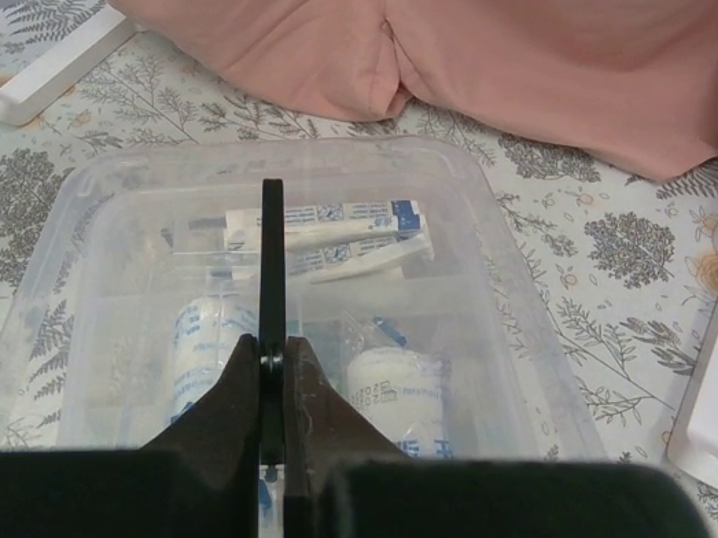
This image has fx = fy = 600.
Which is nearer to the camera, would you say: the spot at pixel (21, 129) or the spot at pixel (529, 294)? spot at pixel (529, 294)
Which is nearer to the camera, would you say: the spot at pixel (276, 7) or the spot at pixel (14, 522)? spot at pixel (14, 522)
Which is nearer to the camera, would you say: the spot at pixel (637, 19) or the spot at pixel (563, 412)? spot at pixel (563, 412)
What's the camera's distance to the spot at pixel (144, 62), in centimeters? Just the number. 49.8
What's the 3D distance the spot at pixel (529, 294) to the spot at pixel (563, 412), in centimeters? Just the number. 7.5
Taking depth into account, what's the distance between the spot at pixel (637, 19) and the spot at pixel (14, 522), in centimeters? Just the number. 46.1
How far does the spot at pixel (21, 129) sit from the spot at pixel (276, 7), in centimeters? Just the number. 22.4
